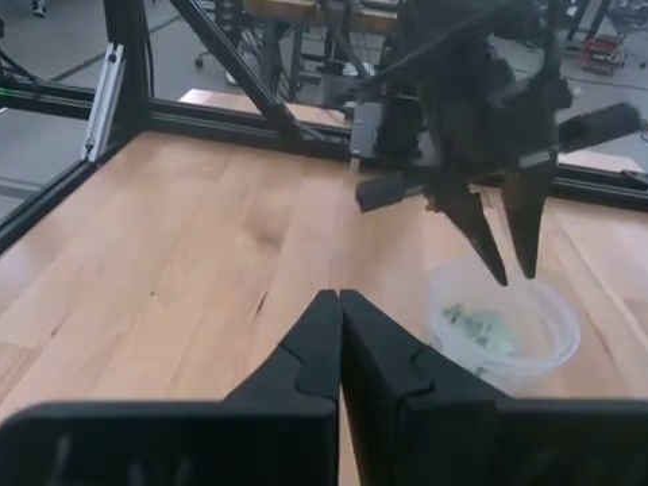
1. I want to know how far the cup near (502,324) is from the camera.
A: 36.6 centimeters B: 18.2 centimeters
A
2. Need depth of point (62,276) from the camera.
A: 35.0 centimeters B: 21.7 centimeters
A
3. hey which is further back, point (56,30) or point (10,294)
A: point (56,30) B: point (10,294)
A
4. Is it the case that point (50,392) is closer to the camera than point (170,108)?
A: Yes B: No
A
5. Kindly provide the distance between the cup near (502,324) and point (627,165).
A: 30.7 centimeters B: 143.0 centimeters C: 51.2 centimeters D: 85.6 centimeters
C
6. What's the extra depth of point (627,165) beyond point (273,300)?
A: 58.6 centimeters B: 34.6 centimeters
B
